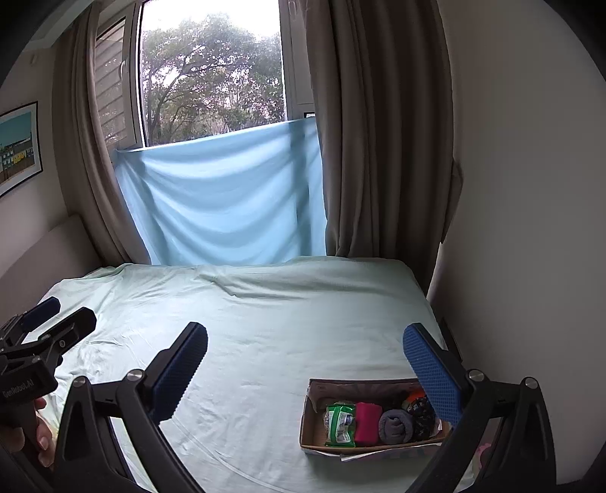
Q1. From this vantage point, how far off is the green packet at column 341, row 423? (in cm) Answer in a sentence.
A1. The camera sees the green packet at column 341, row 423 at a depth of 37.4 centimeters.

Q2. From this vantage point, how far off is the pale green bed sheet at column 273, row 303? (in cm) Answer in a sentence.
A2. The camera sees the pale green bed sheet at column 273, row 303 at a depth of 83.0 centimeters.

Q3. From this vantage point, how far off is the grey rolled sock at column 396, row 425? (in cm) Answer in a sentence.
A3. The camera sees the grey rolled sock at column 396, row 425 at a depth of 37.3 centimeters.

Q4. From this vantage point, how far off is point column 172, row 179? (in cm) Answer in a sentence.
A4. The camera sees point column 172, row 179 at a depth of 100.7 centimeters.

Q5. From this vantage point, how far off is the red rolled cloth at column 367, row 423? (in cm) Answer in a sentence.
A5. The camera sees the red rolled cloth at column 367, row 423 at a depth of 39.0 centimeters.

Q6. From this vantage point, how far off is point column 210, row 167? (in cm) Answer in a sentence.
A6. The camera sees point column 210, row 167 at a depth of 99.9 centimeters.

